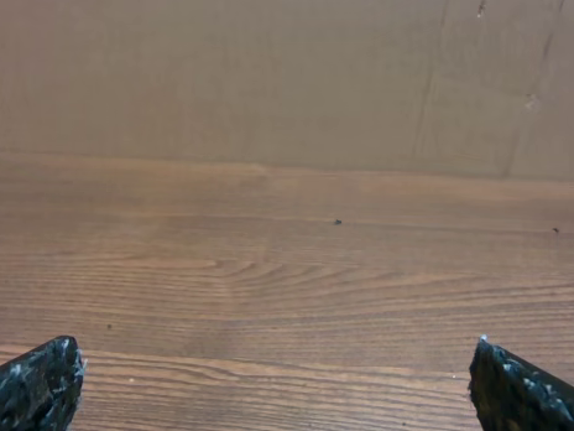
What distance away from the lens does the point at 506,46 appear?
53.5 centimetres

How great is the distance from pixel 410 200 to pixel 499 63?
22.3cm

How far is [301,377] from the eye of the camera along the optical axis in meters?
0.29

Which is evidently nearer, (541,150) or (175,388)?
(175,388)

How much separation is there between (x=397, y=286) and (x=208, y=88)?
0.39m

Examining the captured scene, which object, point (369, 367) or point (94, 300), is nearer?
point (369, 367)

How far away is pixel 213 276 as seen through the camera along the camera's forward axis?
0.38 metres

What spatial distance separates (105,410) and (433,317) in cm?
26.2

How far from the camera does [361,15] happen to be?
1.720ft

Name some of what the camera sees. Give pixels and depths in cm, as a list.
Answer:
- brown cardboard wall (259, 69): 56.3 cm

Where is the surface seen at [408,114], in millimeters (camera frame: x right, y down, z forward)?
(176, -146, 583)

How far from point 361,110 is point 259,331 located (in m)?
0.38

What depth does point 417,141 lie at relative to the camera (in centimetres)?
60.2

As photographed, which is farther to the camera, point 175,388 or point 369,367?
point 369,367

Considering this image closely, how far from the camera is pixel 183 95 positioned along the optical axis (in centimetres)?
58.4

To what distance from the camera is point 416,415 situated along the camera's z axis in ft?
0.87

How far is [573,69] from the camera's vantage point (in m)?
0.55

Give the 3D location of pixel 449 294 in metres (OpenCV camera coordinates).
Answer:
(0.151, 0.073, 0.374)
